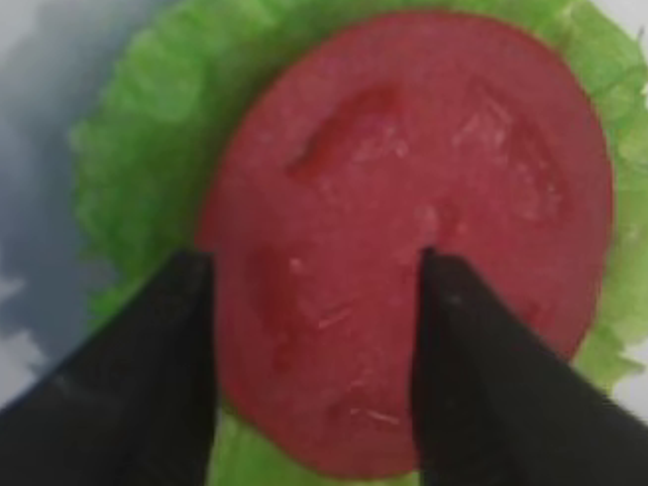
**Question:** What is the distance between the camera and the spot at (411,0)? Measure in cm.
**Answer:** around 15.6 cm

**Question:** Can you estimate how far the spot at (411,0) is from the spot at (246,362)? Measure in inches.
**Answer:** around 2.5 in

